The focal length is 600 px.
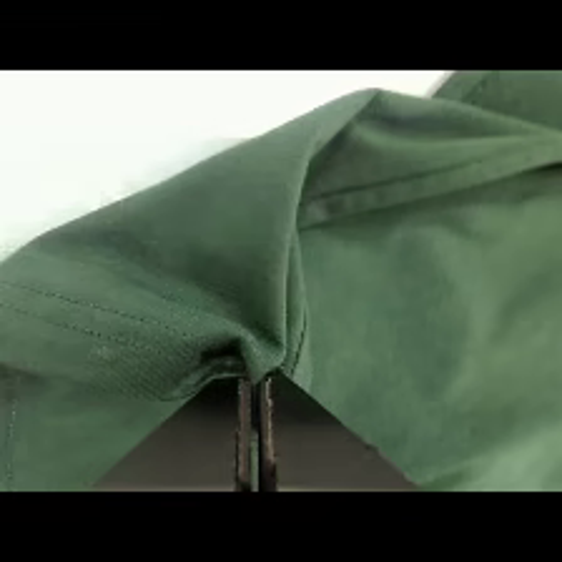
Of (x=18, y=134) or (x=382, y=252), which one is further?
(x=382, y=252)

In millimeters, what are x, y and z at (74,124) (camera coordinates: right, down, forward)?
(-55, -49, 176)

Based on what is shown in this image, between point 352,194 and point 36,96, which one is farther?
point 352,194

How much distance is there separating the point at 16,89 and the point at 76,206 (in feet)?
0.120

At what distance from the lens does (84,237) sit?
0.542 ft

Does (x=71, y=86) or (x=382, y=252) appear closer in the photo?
(x=71, y=86)

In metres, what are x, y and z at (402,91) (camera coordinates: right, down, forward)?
(0.054, -0.076, 0.230)

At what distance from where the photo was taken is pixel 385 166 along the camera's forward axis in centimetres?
21.4

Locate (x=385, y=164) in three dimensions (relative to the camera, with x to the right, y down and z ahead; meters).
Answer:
(0.044, -0.045, 0.213)

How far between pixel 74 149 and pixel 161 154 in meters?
0.027

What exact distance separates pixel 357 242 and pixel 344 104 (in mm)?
50

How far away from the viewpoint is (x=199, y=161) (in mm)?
198

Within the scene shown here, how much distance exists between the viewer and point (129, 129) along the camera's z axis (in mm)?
184

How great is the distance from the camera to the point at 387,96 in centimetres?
21.1

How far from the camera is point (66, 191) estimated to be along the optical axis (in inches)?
7.09

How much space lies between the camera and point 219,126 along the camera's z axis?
0.198 meters

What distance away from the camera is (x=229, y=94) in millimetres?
197

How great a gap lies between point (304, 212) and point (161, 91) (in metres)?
0.063

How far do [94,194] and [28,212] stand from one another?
20mm

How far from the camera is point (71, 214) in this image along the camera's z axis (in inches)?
7.18
